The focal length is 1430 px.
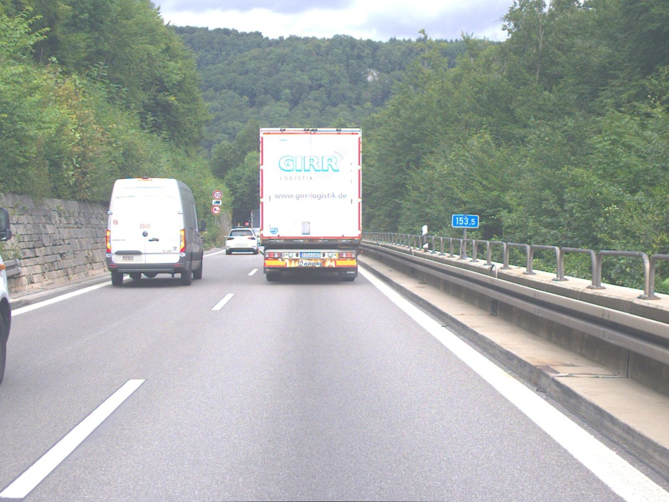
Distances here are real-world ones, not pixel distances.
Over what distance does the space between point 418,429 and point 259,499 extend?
2.87 meters

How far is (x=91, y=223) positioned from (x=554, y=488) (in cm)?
3520

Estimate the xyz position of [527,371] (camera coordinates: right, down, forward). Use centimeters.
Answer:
(196, 121, 1451)

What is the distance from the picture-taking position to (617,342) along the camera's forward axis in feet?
44.5

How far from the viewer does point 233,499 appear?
7.91 metres

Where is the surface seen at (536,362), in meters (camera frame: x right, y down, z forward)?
(2.04, 1.11, 14.53)

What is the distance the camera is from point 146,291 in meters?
31.3

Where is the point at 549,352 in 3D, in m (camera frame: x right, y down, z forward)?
(2.31, 1.08, 15.45)

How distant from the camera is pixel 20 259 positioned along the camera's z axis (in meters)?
30.9

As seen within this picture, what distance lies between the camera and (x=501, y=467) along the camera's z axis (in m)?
9.13

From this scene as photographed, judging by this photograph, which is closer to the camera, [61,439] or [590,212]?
[61,439]

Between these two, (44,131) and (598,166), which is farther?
(598,166)

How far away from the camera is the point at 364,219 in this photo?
3506cm

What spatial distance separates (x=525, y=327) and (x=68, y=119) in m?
24.5

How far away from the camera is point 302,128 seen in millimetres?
34981

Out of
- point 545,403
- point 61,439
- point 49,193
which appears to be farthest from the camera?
point 49,193

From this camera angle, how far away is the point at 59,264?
1399 inches

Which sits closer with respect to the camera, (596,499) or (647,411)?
(596,499)

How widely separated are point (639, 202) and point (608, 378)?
2554 centimetres

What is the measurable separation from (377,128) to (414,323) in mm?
13631

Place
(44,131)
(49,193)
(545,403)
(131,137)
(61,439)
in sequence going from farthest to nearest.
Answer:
1. (131,137)
2. (49,193)
3. (44,131)
4. (545,403)
5. (61,439)

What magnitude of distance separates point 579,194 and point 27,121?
18.3 m

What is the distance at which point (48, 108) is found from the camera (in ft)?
116
